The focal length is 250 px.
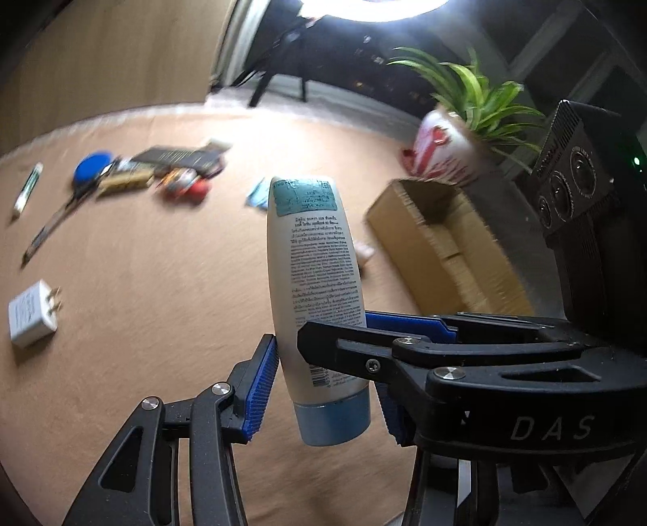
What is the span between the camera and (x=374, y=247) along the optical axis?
274 millimetres

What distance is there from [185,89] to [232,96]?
0.10 metres

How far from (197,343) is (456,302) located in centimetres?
22.2

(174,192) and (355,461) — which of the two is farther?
(174,192)

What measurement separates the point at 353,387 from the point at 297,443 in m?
0.08

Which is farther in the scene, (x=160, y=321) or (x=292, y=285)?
(x=160, y=321)

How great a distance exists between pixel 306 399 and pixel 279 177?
0.11 metres

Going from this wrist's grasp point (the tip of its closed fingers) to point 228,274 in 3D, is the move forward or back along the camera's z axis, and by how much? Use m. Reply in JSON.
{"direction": "forward", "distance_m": 0.057}

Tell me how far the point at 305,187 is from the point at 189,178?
0.15 metres

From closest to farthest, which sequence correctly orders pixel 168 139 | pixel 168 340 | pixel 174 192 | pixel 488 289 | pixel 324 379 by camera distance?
pixel 324 379 → pixel 168 340 → pixel 174 192 → pixel 168 139 → pixel 488 289

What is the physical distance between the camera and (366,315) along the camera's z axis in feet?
0.43

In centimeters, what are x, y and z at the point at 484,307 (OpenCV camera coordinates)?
(23.4, 4.6, 30.7)

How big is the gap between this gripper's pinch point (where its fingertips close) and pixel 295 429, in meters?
0.08

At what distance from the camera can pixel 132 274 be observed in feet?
0.49

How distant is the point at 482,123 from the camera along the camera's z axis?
292mm

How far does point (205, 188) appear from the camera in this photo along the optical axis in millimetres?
205

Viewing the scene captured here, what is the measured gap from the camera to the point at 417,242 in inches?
9.27

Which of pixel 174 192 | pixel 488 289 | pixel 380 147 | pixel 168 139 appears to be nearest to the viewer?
pixel 174 192

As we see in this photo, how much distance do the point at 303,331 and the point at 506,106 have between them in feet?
1.41

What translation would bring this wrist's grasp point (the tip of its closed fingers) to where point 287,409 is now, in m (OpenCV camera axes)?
(-0.026, 0.059, 0.025)

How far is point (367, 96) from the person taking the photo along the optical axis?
0.56 m

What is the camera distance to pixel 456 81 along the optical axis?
27.4cm

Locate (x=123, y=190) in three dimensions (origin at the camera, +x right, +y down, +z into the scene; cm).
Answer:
(-19.8, -8.4, 17.5)

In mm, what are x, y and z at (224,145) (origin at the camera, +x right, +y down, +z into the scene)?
(-125, -163, 261)

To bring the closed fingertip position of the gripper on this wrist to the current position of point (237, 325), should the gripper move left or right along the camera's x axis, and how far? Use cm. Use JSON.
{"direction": "left", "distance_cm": 6.4}

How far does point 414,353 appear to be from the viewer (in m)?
0.07

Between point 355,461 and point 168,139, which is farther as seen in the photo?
point 168,139
